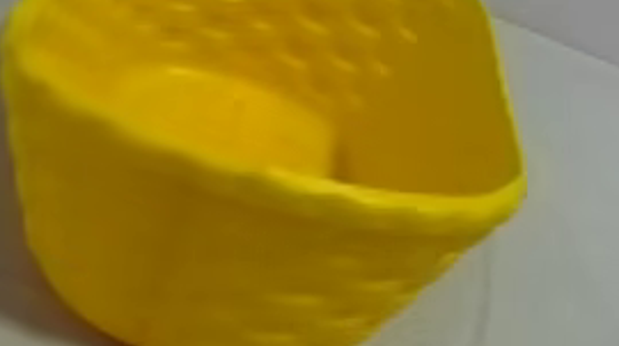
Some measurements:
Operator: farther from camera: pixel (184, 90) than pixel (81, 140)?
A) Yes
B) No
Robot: A
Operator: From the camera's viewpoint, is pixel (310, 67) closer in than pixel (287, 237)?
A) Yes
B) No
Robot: B
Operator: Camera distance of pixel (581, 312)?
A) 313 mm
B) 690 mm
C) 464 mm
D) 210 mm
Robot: C
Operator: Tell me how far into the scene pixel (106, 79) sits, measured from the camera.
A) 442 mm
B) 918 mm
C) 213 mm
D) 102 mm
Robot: A
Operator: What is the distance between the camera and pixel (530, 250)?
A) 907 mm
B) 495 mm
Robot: B
